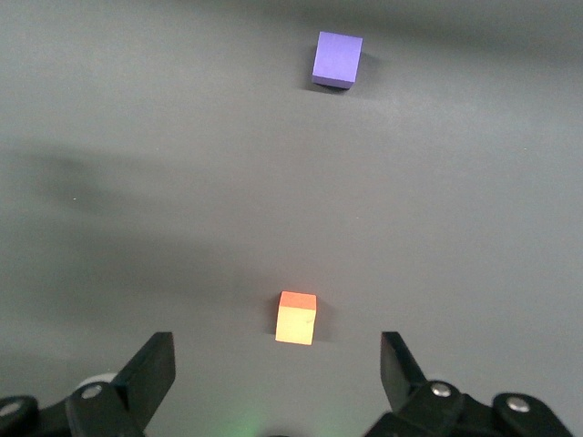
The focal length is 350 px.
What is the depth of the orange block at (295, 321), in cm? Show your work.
Real span ~ 8.3 cm
Edge pixels: (293, 343), (299, 293)
Span in the image = sqrt((299 - 293)**2 + (343 - 293)**2) = 50 px
Depth = focal length * real span / span in the image = 350 * 8.3 / 50 = 58.1 cm
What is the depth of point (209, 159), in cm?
59.1
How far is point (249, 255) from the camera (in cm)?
62.0
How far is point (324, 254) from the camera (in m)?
0.61
